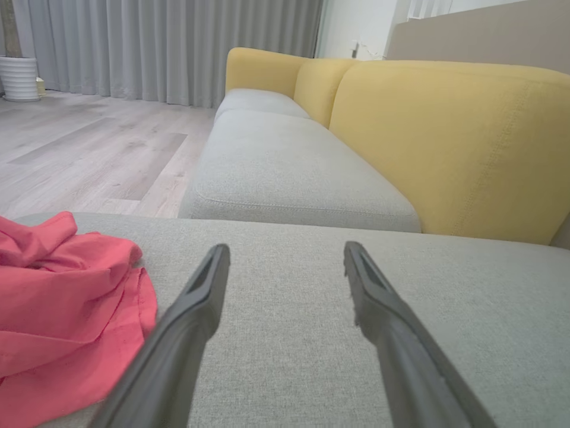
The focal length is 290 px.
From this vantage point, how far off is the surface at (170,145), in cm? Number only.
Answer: 198.4
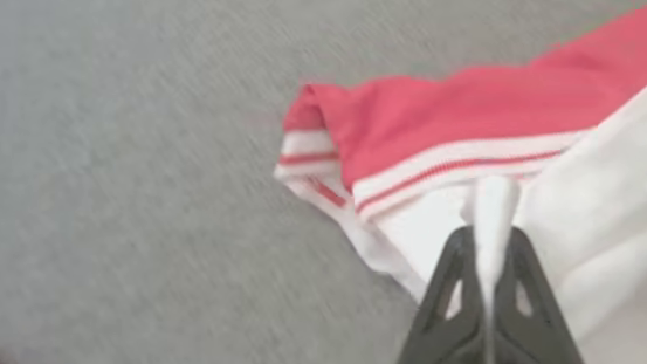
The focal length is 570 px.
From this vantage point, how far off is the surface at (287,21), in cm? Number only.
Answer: 26.5
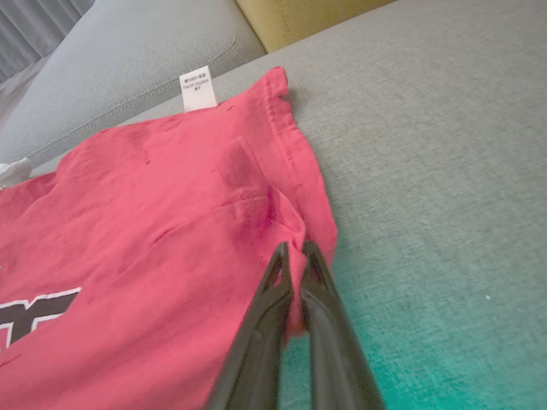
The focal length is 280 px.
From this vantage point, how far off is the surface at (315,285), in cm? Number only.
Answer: 7.9
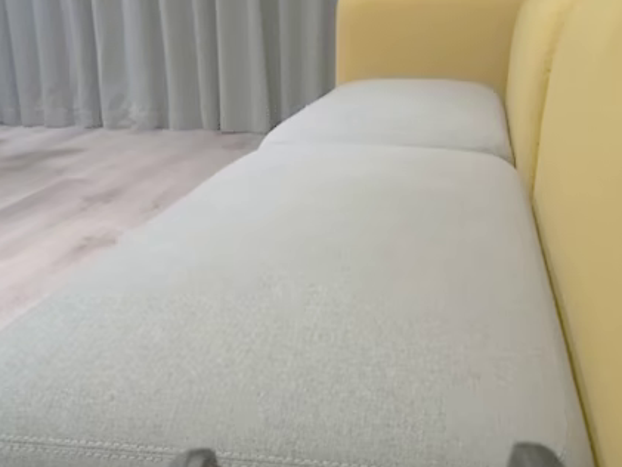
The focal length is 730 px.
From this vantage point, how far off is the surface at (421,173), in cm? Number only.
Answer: 123.9
